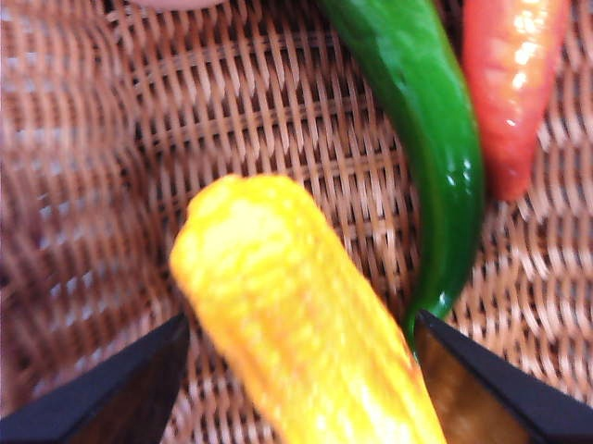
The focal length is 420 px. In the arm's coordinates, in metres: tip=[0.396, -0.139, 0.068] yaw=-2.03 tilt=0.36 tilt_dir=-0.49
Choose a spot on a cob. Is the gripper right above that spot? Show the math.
Cob: at (296, 351)
Where the gripper would land: (306, 323)
Gap right in the picture: about -0.003 m
Gap up in the picture: about -0.004 m
Picture right, in the arm's axes = (cos(yaw), sin(yaw)) = (cos(-2.03), sin(-2.03)) = (-0.443, -0.896)
Picture up, in the arm's axes = (-sin(yaw), cos(yaw)) = (0.896, -0.443)
Move = gap right * picture right + gap up * picture up = -0.003 * (-0.443, -0.896) + (-0.004) * (0.896, -0.443) = (-0.002, 0.004) m
Goal = tip + move = (0.396, -0.139) + (-0.002, 0.004) = (0.394, -0.135) m
Distance to move = sqrt((-0.002)^2 + 0.004^2) = 0.004 m
Lined up (within 0.02 m)? 0.004 < 0.02, so yes
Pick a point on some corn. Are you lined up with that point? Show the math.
Corn: at (301, 319)
Where the gripper would land: (306, 323)
Gap right in the picture: about -0.001 m
Gap up in the picture: about 0.005 m
Picture right, in the arm's axes = (cos(yaw), sin(yaw)) = (cos(-2.03), sin(-2.03)) = (-0.443, -0.896)
Picture up, in the arm's axes = (-sin(yaw), cos(yaw)) = (0.896, -0.443)
Move = gap right * picture right + gap up * picture up = -0.001 * (-0.443, -0.896) + 0.005 * (0.896, -0.443) = (0.005, -0.001) m
Goal = tip + move = (0.396, -0.139) + (0.005, -0.001) = (0.401, -0.140) m
Distance to move = sqrt(0.005^2 + (-0.001)^2) = 0.005 m
Lined up (within 0.02 m)? 0.005 < 0.02, so yes
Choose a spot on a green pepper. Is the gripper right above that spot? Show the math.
Green pepper: at (426, 157)
Where the gripper would land: (306, 323)
Gap right in the picture: about 0.039 m
Gap up in the picture: about 0.049 m
Picture right, in the arm's axes = (cos(yaw), sin(yaw)) = (cos(-2.03), sin(-2.03)) = (-0.443, -0.896)
Picture up, in the arm's axes = (-sin(yaw), cos(yaw)) = (0.896, -0.443)
Move = gap right * picture right + gap up * picture up = 0.039 * (-0.443, -0.896) + 0.049 * (0.896, -0.443) = (0.027, -0.057) m
Goal = tip + move = (0.396, -0.139) + (0.027, -0.057) = (0.423, -0.196) m
Distance to move = sqrt(0.027^2 + (-0.057)^2) = 0.063 m
Lined up (within 0.02 m)? 0.063 >= 0.02, so no
